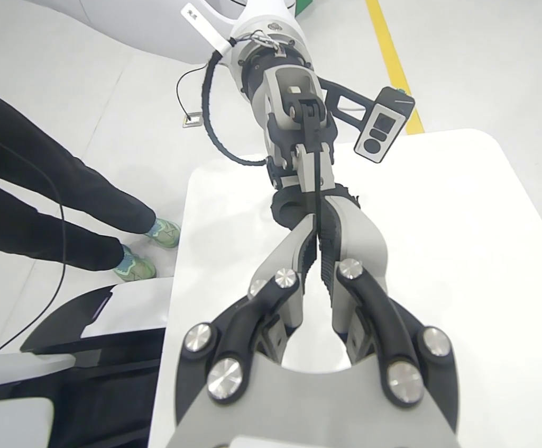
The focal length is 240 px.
- Find the depth of the spot at (486,62). Round it.
- Roughly 49 inches from the viewpoint.
- How far does the camera sit from the spot at (163,97)? Round it.
- I'd estimate 68 inches.
- How far is the spot at (163,97) to the spot at (529,249)? Round it.
- Looks like 80 inches.
- The spot at (529,249) is how far from the camera? Round it.
- Around 12 inches.
- How long would a straight line from the spot at (135,445) to the spot at (115,119) be? Round it.
- About 70 inches.
